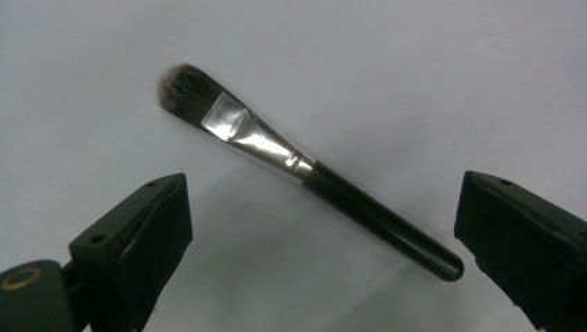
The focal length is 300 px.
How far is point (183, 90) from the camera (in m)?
0.116
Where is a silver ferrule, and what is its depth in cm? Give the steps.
Pixel: (231, 121)
Edges: (212, 107), (302, 178)
Apparent size = √((302 − 212)² + (178 − 107)²) = 115 px
Real size ≈ 4.5 cm
Distance from the camera = focal length × real size / apparent size = 300 × 4.5 / 115 = 11.7 cm
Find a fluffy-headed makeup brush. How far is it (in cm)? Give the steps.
Pixel: (197, 100)
Edges: (162, 78), (460, 260)
Apparent size = √((460 − 162)² + (260 − 78)²) = 349 px
Real size ≈ 13.9 cm
Distance from the camera = focal length × real size / apparent size = 300 × 13.9 / 349 = 11.9 cm
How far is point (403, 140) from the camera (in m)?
0.129
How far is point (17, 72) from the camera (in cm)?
11.8
